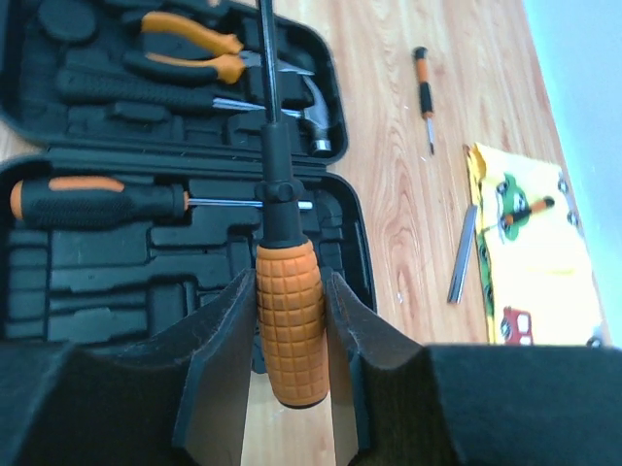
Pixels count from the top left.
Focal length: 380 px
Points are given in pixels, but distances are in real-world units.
From point (353, 421), how far is point (150, 140)? Reply in plain English.
Answer:
Straight-line distance, point (353, 421) to point (150, 140): 24.5 cm.
i need the depth for point (60, 320)
Reply in plain English.
Answer:
The range from the camera to point (60, 320) is 21.1 cm.
What distance is point (289, 199) from the camera at? Reply in plain English.
Answer:
The estimated depth of point (289, 199) from the camera is 12.9 cm.
How far off is point (461, 23) from whoever took this picture? Reply in plain English.
Answer:
Point (461, 23) has a depth from the camera of 54.1 cm.
Could you check if point (353, 421) is closer to the camera than 10 cm? Yes or no?
Answer:
yes
